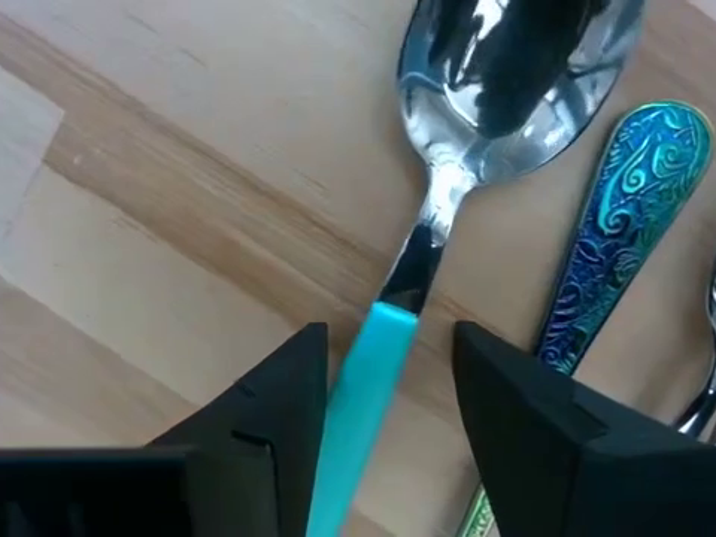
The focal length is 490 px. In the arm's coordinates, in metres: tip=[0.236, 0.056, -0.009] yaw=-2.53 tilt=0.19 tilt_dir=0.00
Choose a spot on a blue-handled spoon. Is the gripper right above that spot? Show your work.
Blue-handled spoon: at (381, 351)
Spot straight below the gripper: (404, 349)
Error right in the image ≈ -0.005 m
Error up in the image ≈ 0.003 m
Image right, in the arm's axes = (cos(yaw), sin(yaw)) = (cos(-2.53), sin(-2.53)) = (-0.819, -0.574)
Image up, in the arm's axes = (-sin(yaw), cos(yaw)) = (0.574, -0.819)
Move = error right × image right + error up × image up = -0.005 × (-0.819, -0.574) + 0.003 × (0.574, -0.819) = (0.006, 0.000) m
New position = tip + move = (0.236, 0.056) + (0.006, 0.000) = (0.242, 0.056) m
Length of the move = √(0.006² + 0.000²) = 0.006 m
Lined up (within 0.02 m)? 0.006 < 0.02, so yes
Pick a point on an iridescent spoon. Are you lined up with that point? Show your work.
Iridescent spoon: at (621, 224)
Spot straight below the gripper: (404, 349)
Error right in the image ≈ 0.041 m
Error up in the image ≈ 0.030 m
Image right, in the arm's axes = (cos(yaw), sin(yaw)) = (cos(-2.53), sin(-2.53)) = (-0.819, -0.574)
Image up, in the arm's axes = (-sin(yaw), cos(yaw)) = (0.574, -0.819)
Move = error right × image right + error up × image up = 0.041 × (-0.819, -0.574) + 0.030 × (0.574, -0.819) = (-0.016, -0.048) m
New position = tip + move = (0.236, 0.056) + (-0.016, -0.048) = (0.220, 0.008) m
Length of the move = √((-0.016)² + (-0.048)²) = 0.051 m
Lined up (within 0.02 m)? 0.051 ≥ 0.02, so no
